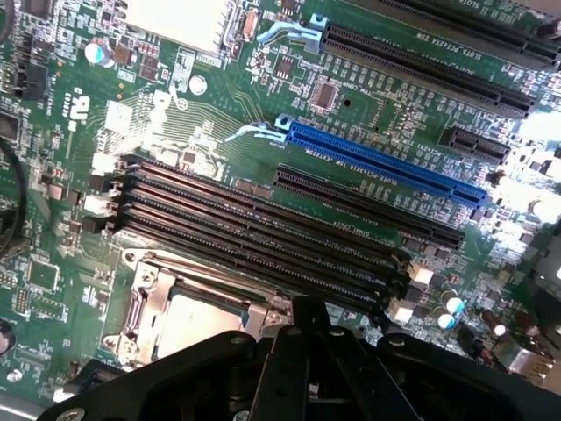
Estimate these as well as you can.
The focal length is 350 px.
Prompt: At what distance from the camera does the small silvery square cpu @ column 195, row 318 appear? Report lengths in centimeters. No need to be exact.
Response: ~18 centimeters

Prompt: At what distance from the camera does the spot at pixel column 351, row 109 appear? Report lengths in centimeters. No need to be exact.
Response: ~15 centimeters

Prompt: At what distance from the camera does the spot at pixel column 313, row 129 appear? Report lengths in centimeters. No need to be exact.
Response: ~15 centimeters

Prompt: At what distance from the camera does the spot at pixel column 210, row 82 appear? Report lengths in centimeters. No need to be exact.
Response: ~15 centimeters

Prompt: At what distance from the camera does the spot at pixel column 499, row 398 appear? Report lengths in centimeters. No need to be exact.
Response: ~8 centimeters

